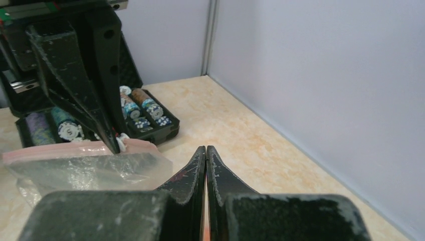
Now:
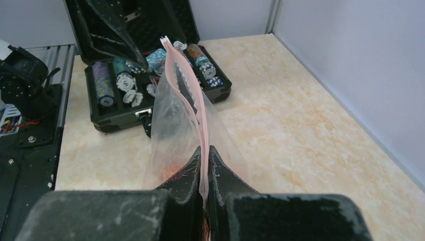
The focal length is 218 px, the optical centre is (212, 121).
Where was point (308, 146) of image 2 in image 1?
[255, 167]
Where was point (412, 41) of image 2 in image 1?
[311, 75]
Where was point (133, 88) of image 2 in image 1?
[79, 136]
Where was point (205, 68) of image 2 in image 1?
[153, 109]
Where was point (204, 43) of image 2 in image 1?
[147, 87]
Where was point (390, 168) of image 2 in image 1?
[320, 174]
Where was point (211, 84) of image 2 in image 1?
[160, 123]
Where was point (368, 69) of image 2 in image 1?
[288, 97]
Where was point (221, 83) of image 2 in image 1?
[170, 121]
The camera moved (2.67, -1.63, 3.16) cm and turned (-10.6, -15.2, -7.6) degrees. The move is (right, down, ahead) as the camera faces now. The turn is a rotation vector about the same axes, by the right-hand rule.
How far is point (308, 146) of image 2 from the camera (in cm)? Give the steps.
Same point in image 1: (255, 167)
Lens distortion: small
Corrected for the turn = (255, 167) rotated by (10.6, 15.2, 7.6) degrees = (314, 138)
Parallax in y = 138 - 146 = -8 px, too small to triangulate
Estimated depth ≈ 50.2 cm
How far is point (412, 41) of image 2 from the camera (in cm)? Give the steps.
Same point in image 1: (311, 75)
Lens distortion: small
Corrected for the turn = (311, 75) rotated by (10.6, 15.2, 7.6) degrees = (412, 39)
Parallax in y = 39 - 41 = -2 px, too small to triangulate
Estimated depth ≈ 44.4 cm
